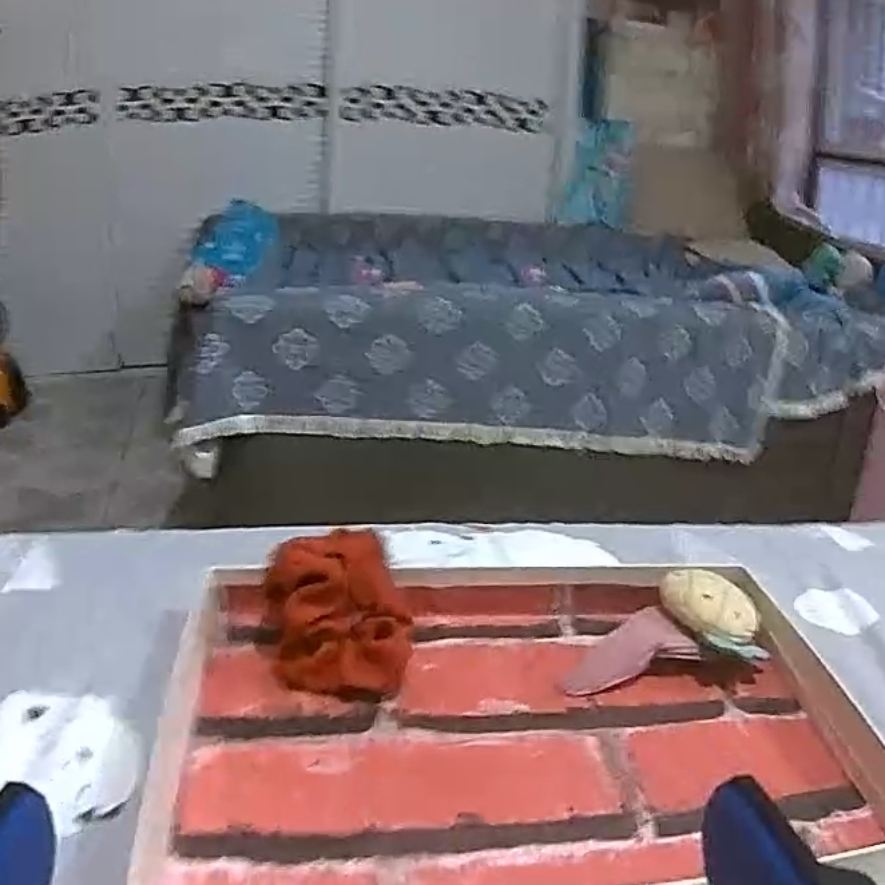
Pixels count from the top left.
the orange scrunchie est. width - 71 mm
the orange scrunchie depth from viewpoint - 428 mm
